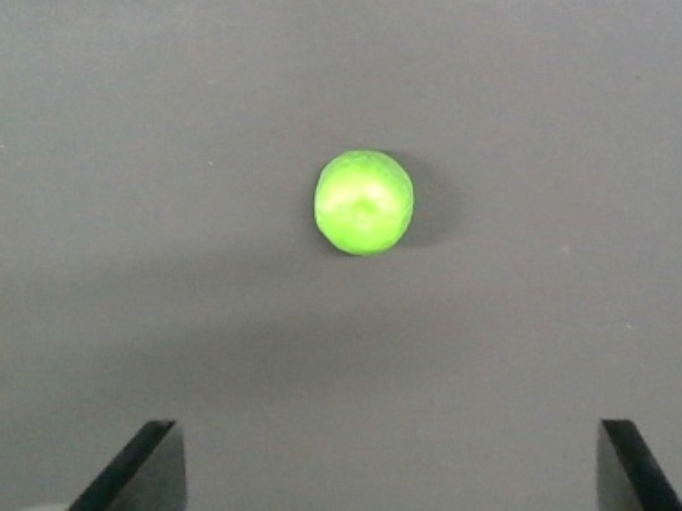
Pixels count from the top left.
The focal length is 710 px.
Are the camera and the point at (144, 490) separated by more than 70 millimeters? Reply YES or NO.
YES
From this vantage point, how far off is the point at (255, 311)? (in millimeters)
Roughly 594 millimeters.
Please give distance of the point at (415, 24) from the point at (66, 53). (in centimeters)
Around 26.6 centimeters.
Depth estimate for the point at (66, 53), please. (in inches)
Somewhere near 21.6 inches.
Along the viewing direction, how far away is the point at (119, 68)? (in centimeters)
Looks like 54.8 centimeters.
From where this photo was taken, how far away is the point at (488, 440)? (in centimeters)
Roughly 60.6 centimeters from the viewpoint.
